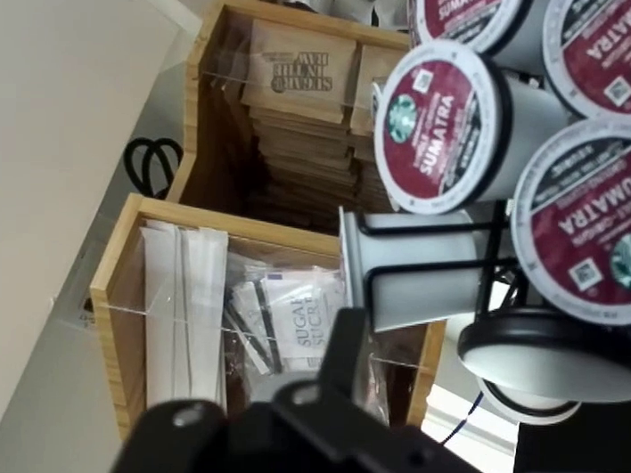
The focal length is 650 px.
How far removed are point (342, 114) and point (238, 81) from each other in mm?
63

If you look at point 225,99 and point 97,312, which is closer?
point 97,312

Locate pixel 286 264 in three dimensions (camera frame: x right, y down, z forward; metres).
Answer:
(-0.014, 0.015, 0.349)

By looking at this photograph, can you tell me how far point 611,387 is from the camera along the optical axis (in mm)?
199

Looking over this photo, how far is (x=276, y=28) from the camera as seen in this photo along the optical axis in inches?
15.90

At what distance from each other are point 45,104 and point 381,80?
20.1 centimetres

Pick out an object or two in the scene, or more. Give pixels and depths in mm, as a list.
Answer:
- wooden organizer (237, 225): 342 mm

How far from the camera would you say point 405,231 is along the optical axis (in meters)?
0.220

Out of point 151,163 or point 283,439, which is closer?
point 283,439

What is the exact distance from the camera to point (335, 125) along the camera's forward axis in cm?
40.1

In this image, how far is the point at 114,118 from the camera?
0.454 metres

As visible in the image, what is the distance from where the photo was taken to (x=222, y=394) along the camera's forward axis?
1.305 feet

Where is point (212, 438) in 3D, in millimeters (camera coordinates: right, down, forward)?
(-16, 31, 104)

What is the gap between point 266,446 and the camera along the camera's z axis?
4.44 inches

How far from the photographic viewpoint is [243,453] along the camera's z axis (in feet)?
0.367

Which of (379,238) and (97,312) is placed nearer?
(379,238)

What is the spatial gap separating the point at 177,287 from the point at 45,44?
0.178 m

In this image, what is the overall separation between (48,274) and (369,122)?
209mm
